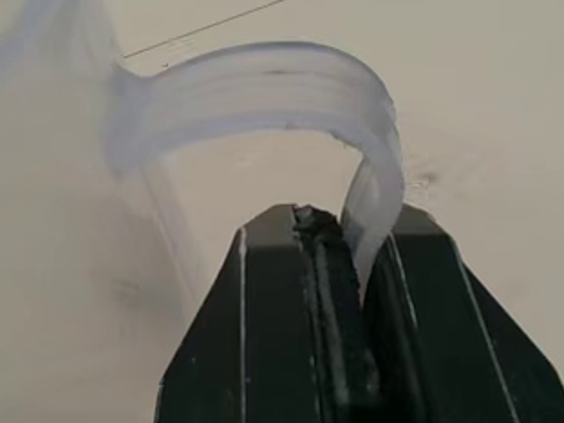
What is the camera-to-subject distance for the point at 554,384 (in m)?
0.063

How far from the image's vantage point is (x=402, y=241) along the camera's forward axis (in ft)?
0.235

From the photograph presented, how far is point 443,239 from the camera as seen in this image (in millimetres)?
72

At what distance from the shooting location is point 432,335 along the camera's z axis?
0.064m

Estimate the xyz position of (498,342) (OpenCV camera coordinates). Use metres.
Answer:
(0.020, 0.012, 0.064)

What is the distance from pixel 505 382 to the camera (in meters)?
0.062

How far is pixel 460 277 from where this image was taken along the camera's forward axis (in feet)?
0.226

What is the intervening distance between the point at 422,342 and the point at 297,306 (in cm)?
1.2

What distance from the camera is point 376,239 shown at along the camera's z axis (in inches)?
2.86

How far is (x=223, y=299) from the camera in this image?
0.220 ft

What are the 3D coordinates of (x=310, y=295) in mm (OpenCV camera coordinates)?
(3, 8, 69)

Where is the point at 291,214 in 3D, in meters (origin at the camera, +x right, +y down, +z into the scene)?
(0.001, 0.000, 0.078)

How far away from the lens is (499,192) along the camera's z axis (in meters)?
0.195
